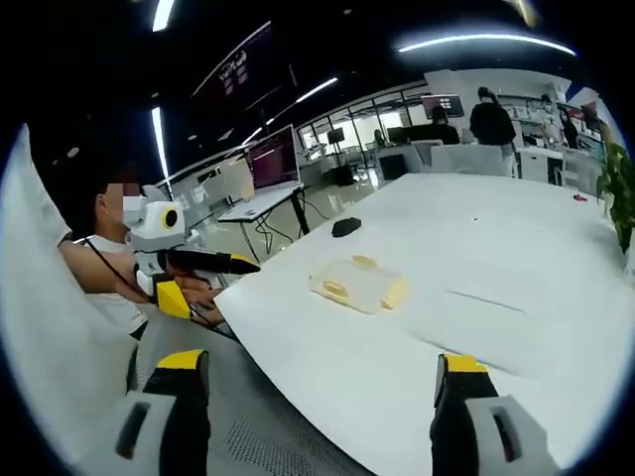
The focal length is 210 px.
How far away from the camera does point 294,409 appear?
0.218 meters

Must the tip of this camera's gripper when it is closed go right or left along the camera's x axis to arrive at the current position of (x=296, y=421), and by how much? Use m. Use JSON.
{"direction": "left", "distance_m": 0.039}

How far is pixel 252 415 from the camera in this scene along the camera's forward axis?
0.197m

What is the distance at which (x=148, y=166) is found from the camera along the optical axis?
334.6cm

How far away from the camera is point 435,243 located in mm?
427

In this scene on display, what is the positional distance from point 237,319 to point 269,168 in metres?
0.677

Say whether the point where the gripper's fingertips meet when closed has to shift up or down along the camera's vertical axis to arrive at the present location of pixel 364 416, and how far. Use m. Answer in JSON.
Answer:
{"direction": "down", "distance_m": 0.132}

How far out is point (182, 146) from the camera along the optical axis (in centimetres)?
369.4

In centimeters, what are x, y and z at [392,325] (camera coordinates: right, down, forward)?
(11.1, 11.0, 28.8)

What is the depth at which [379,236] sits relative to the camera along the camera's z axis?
54.1 centimetres

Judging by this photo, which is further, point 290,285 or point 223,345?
point 290,285

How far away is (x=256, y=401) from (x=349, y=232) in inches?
19.94

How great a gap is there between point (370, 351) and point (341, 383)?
6.1 centimetres

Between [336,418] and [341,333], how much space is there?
139 mm

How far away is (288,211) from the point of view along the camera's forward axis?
4.376m

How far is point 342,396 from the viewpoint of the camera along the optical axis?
21.4 cm

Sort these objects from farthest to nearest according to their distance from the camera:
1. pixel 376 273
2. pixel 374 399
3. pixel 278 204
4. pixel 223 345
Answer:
pixel 278 204 > pixel 376 273 > pixel 223 345 > pixel 374 399

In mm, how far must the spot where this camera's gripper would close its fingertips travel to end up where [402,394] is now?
154

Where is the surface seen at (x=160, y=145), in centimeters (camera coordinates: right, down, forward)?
(-336.9, -229.5, 305.3)

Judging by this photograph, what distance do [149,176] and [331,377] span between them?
18.962 ft

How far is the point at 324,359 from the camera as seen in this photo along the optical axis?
10.84 inches

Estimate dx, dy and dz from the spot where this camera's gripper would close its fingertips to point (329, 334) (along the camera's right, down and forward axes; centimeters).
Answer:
(0.7, 7.5, 18.6)

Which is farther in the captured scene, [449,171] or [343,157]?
[343,157]

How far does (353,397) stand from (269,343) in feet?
0.592

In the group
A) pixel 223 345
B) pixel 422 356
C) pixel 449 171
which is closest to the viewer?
pixel 422 356

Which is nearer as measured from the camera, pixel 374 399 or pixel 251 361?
pixel 374 399

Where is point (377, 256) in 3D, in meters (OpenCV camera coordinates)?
(0.134, 0.008, 0.463)
